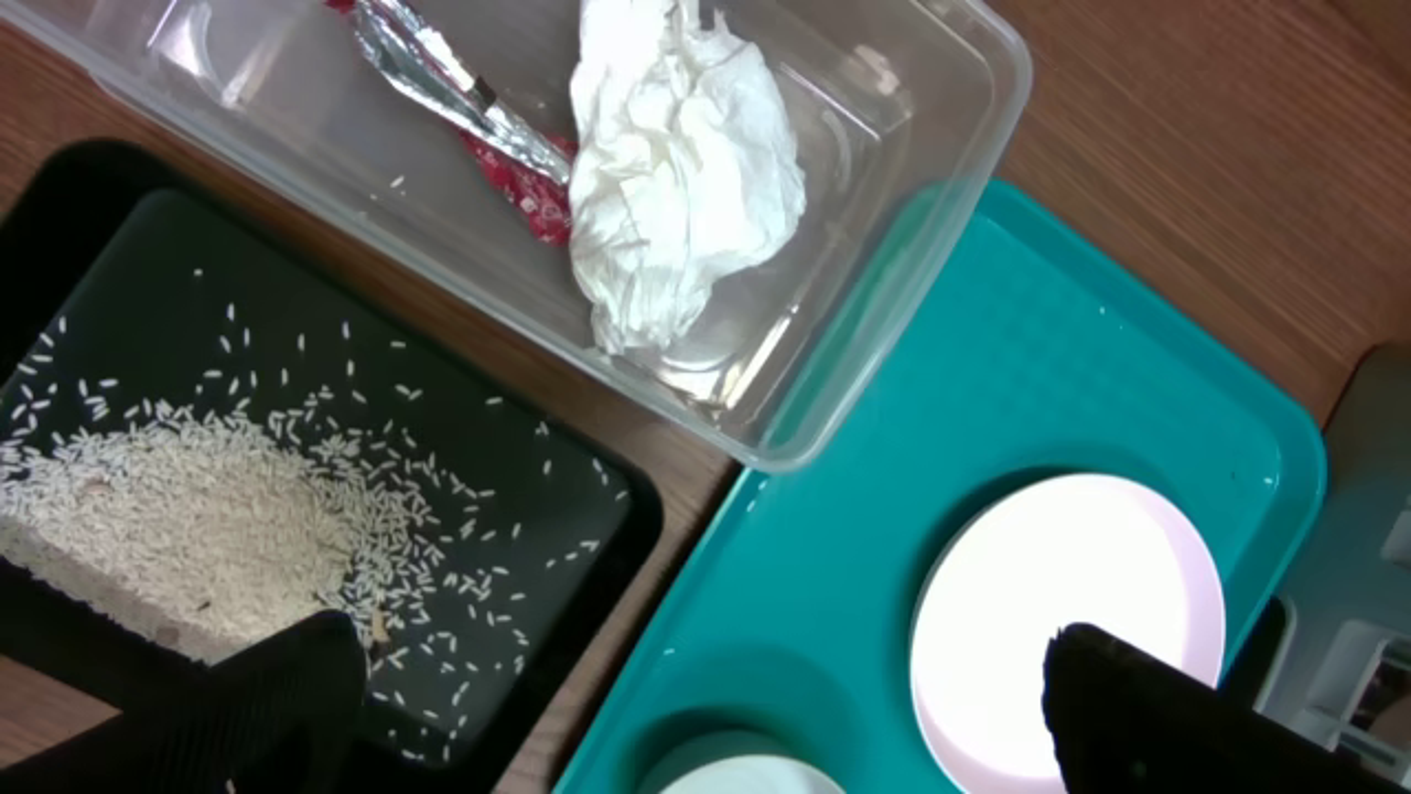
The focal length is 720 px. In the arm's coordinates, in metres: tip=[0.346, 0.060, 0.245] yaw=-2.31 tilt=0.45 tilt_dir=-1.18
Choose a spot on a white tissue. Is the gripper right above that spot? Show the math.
White tissue: pixel (688, 177)
Going straight down, the gripper lands at: (597, 445)
Error right in the image: about 0.033 m
Error up in the image: about 0.115 m
Image right, in the arm's axes = (cos(yaw), sin(yaw)) = (cos(-2.31), sin(-2.31)) = (-0.674, -0.739)
Image up, in the arm's axes = (-sin(yaw), cos(yaw)) = (0.739, -0.674)
Move = error right * image right + error up * image up = 0.033 * (-0.674, -0.739) + 0.115 * (0.739, -0.674) = (0.063, -0.102) m
New position = tip + move = (0.346, 0.060) + (0.063, -0.102) = (0.409, -0.042) m
Distance to move = sqrt(0.063^2 + (-0.102)^2) = 0.120 m
Lined up (within 0.02 m)? 0.120 >= 0.02, so no
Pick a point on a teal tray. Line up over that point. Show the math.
Teal tray: pixel (1050, 376)
Going straight down, the gripper lands at: (597, 445)
Error right in the image: about 0.241 m
Error up in the image: about 0.036 m
Image right, in the arm's axes = (cos(yaw), sin(yaw)) = (cos(-2.31), sin(-2.31)) = (-0.674, -0.739)
Image up, in the arm's axes = (-sin(yaw), cos(yaw)) = (0.739, -0.674)
Move = error right * image right + error up * image up = 0.241 * (-0.674, -0.739) + 0.036 * (0.739, -0.674) = (-0.136, -0.202) m
New position = tip + move = (0.346, 0.060) + (-0.136, -0.202) = (0.210, -0.142) m
Distance to move = sqrt((-0.136)^2 + (-0.202)^2) = 0.244 m
Lined up before the move (within 0.02 m)? 0.244 >= 0.02, so no
